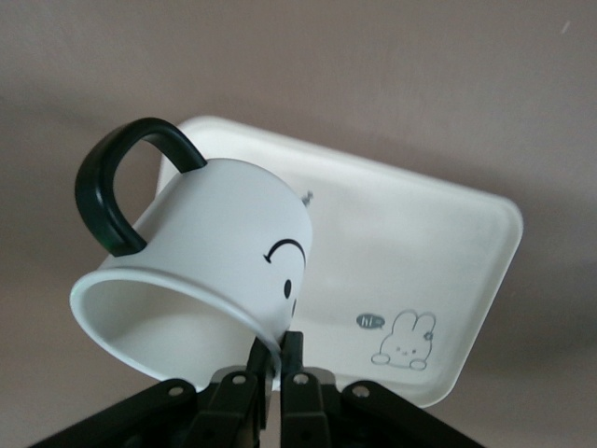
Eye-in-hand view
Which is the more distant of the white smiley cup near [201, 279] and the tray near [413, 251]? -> the tray
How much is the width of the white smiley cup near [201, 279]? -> ~0.087 metres
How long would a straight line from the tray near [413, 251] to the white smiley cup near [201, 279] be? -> ~0.239 metres
